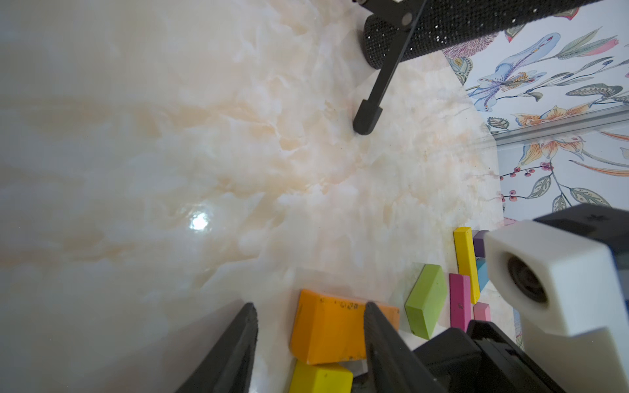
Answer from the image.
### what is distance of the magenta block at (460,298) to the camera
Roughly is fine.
26 centimetres

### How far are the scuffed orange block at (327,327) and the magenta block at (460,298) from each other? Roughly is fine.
24 centimetres

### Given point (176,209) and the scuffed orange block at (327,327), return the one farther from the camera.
the scuffed orange block at (327,327)

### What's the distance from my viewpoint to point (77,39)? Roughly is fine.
7 centimetres

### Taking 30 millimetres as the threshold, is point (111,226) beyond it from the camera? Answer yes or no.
yes

